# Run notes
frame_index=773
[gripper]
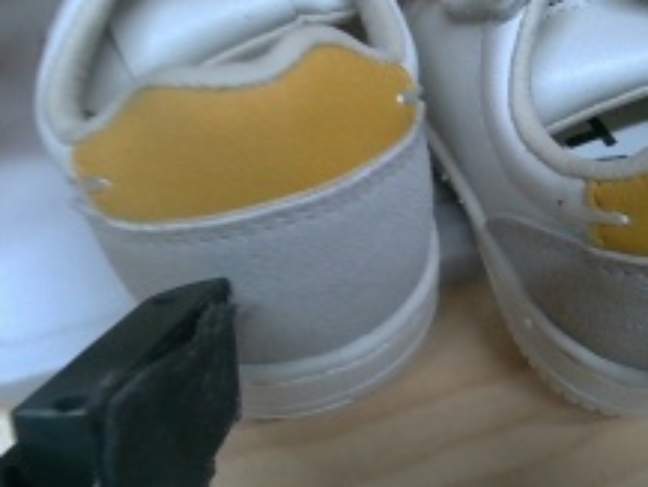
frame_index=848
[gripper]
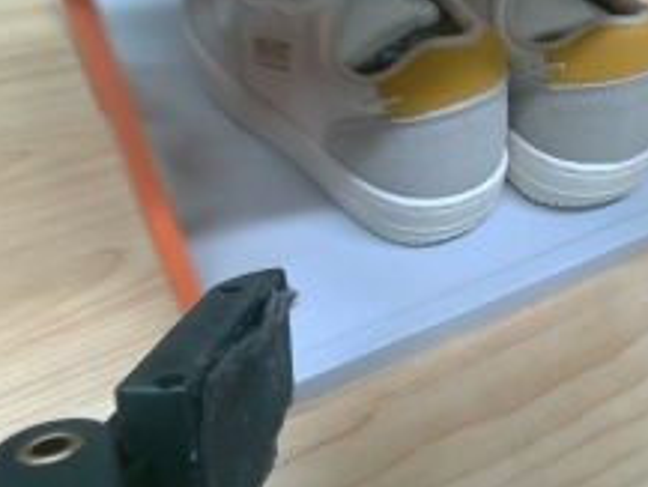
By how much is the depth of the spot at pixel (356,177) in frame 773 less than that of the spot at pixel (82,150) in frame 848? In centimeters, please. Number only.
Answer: 17.6
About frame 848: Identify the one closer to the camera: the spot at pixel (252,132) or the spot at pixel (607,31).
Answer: spot at pixel (607,31)
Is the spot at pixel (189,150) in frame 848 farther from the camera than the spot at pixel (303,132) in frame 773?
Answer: Yep
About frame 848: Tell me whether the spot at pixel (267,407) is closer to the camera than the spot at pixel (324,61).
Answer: Yep
